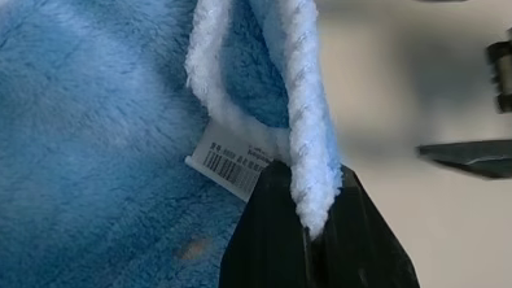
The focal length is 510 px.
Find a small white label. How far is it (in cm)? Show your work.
Position in the image: (230, 162)
Edges: (215, 181), (242, 140)
Size in pixels = √((242 - 215)² + (181 - 140)²) = 49 px
True size ≈ 1.2 cm
Distance = focal length × true size / size in pixels = 510 × 1.2 / 49 = 12.5 cm
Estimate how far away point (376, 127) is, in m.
0.271
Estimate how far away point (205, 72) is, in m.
0.121
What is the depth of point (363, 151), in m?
0.263
